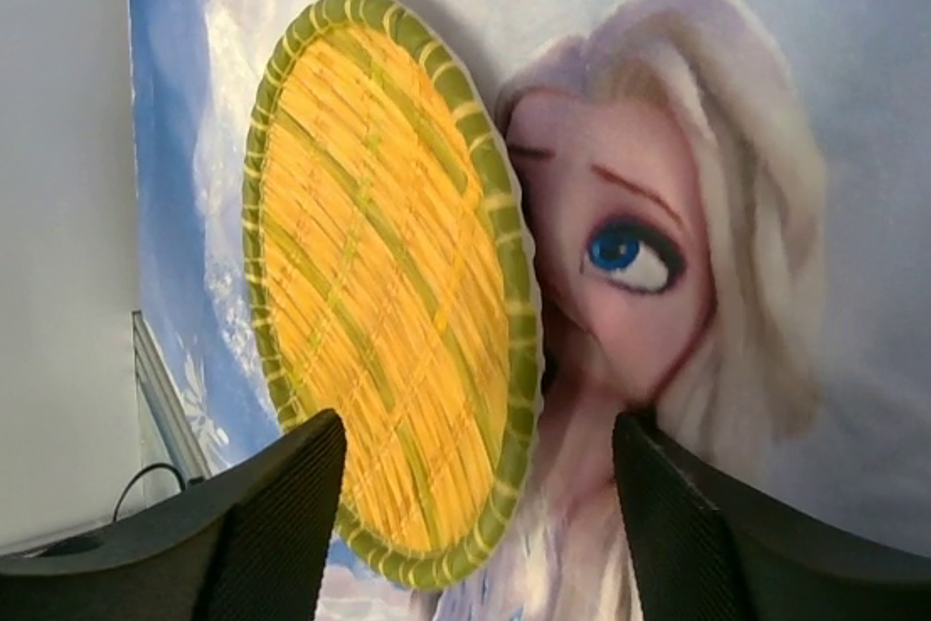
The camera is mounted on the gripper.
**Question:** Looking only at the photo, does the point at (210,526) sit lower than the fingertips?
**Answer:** Yes

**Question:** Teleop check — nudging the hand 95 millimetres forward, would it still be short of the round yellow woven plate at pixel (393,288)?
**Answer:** No

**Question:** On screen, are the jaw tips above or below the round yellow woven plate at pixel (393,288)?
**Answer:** Below

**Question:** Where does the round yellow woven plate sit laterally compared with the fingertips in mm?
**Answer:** left: 27

